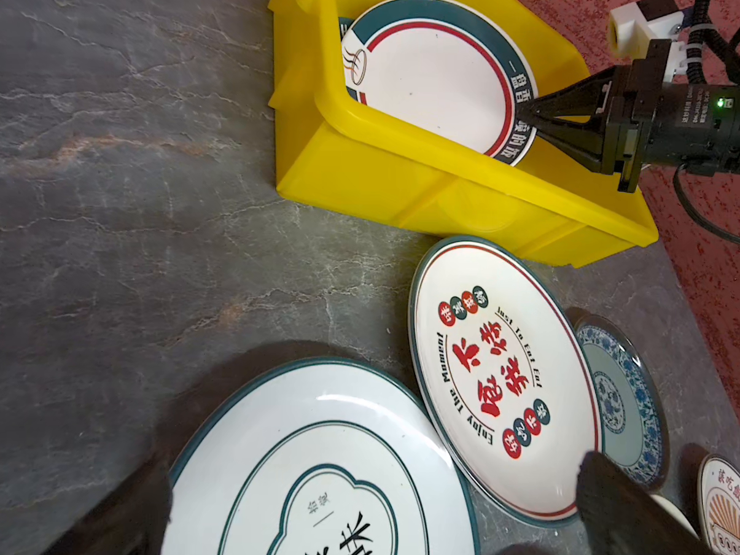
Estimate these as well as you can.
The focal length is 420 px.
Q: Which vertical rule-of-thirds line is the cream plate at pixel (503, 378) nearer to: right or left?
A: Right.
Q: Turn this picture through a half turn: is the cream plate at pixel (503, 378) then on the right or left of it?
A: Left.
